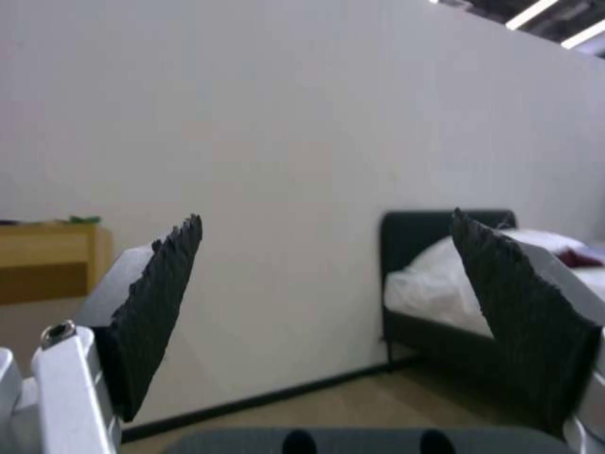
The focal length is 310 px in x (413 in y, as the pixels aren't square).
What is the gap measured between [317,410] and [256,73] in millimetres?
1437

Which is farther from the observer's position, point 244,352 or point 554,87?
point 554,87

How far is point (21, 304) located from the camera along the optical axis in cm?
134.8

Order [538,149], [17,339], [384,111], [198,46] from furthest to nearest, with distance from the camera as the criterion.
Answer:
[538,149], [384,111], [198,46], [17,339]

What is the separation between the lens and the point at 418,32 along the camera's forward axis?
2.312m

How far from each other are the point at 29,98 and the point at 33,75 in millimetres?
80

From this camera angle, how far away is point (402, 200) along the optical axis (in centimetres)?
214.5

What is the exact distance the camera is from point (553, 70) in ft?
9.868

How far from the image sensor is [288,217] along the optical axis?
1805mm

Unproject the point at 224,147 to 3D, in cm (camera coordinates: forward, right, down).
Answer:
(167.7, -43.7, -32.4)

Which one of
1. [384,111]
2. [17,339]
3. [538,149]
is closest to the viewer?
[17,339]

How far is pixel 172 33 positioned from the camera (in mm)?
1592

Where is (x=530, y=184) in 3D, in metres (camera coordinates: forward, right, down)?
(2.750, 2.040, -0.285)

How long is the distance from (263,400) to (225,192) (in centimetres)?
87.6

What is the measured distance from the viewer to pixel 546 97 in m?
2.936

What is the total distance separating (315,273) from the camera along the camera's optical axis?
1.841 meters

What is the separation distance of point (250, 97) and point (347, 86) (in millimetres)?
669

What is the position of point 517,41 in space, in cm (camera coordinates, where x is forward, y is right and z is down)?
(280.2, 195.6, -127.6)

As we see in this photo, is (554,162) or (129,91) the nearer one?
(129,91)

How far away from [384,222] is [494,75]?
1.586 meters

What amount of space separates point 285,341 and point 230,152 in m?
0.849

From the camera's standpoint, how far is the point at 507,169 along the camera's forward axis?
2.629 metres

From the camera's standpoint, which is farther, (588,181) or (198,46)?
(588,181)
